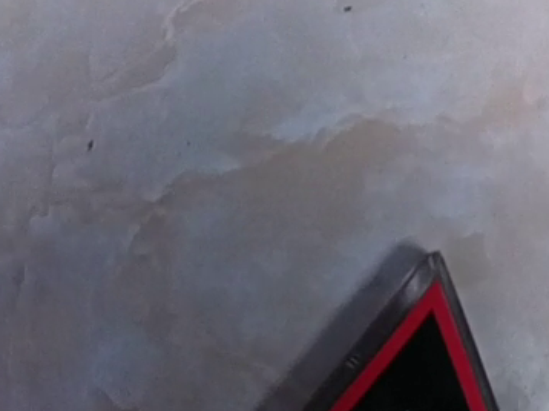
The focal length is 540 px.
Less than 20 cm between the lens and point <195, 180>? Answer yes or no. yes
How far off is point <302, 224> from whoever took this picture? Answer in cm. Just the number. 10.1
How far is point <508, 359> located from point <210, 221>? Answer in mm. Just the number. 63
